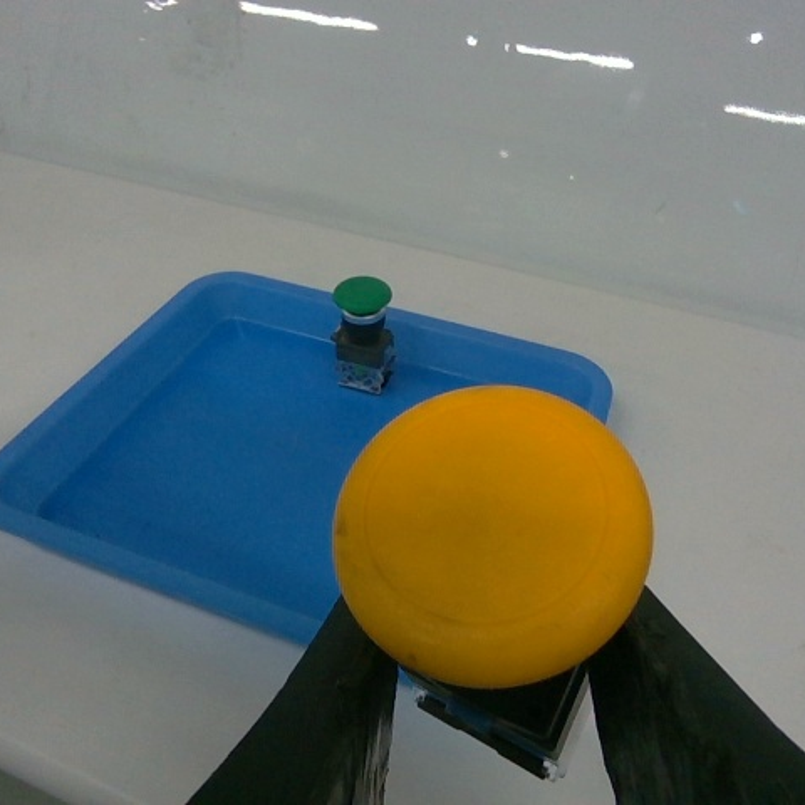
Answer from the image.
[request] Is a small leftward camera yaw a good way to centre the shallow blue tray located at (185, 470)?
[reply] Yes
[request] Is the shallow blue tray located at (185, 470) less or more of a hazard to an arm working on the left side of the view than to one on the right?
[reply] More
